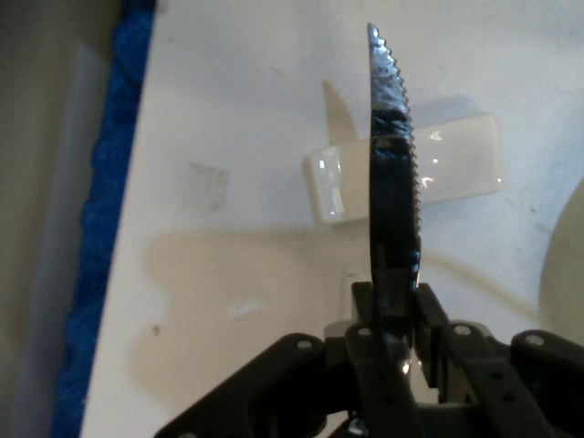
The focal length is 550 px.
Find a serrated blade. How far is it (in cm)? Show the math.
Position in the image: (394, 237)
Opposite edges: (370, 172), (415, 171)
Span in the image = sqrt((415 - 370)^2 + (172 - 171)^2) = 45 px
Real span: about 1.3 cm
Distance = focal length * real span / span in the image = 550 * 1.3 / 45 = 15.9 cm
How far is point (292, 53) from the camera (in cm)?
24.1
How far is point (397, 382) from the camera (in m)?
0.108
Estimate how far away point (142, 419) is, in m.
0.256
